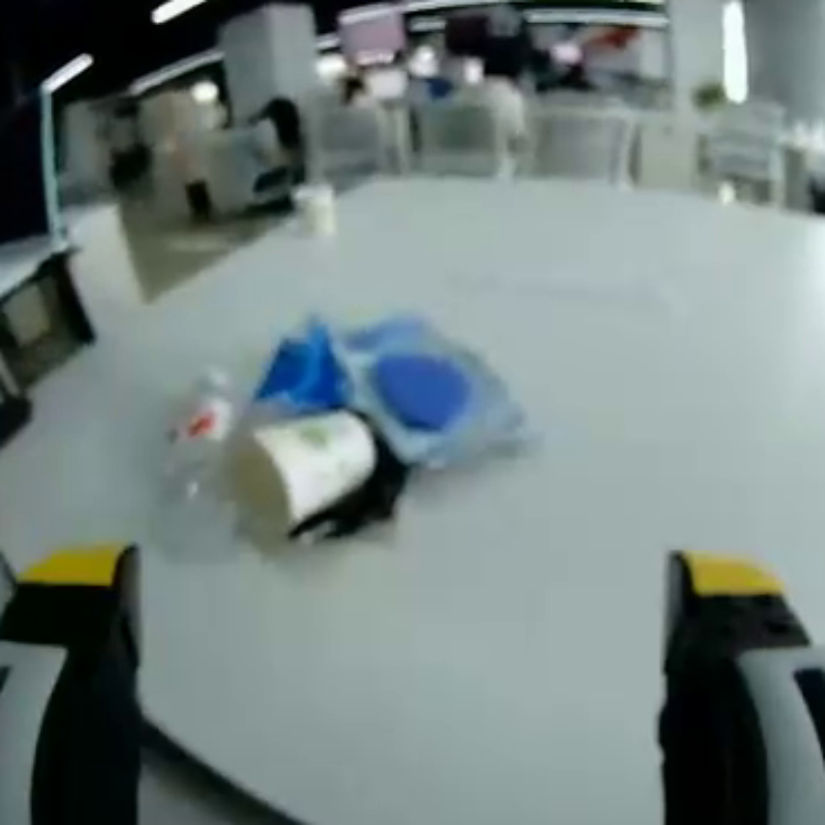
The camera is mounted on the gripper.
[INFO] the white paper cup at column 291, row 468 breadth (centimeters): 6
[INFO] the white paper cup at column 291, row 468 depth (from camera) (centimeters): 27
